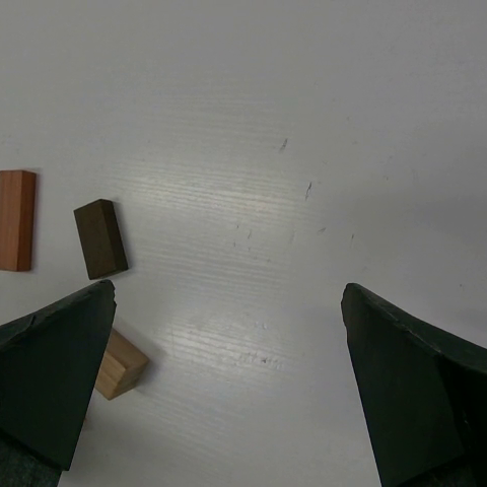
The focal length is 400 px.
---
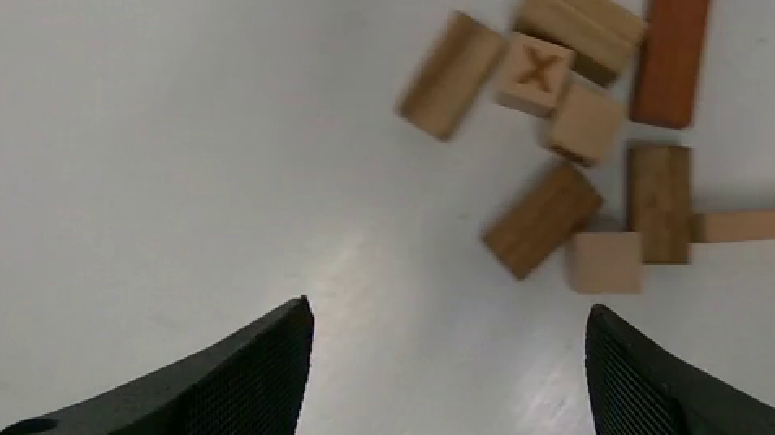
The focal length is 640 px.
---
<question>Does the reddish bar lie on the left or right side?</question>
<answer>Right</answer>
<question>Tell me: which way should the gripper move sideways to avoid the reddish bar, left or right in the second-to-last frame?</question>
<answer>Right</answer>
